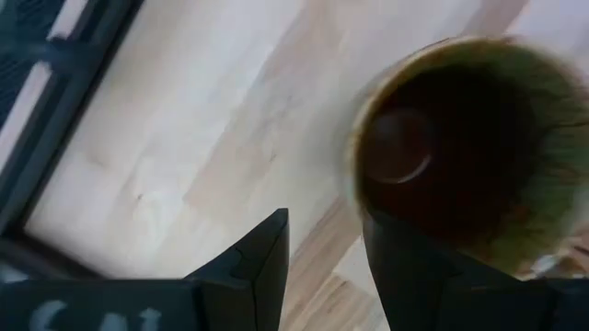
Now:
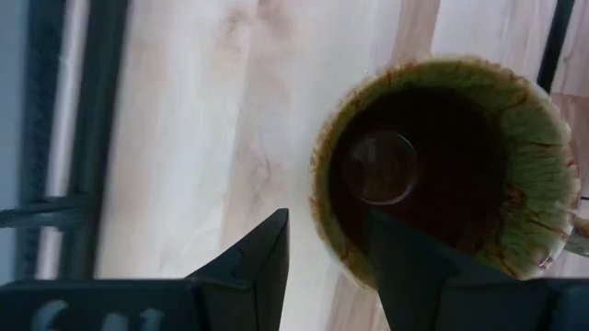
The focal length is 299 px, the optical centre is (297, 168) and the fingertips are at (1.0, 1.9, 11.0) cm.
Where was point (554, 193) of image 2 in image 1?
[564, 218]
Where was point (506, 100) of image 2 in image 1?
[566, 119]
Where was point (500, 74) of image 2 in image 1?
[577, 89]
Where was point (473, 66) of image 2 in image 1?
[558, 71]
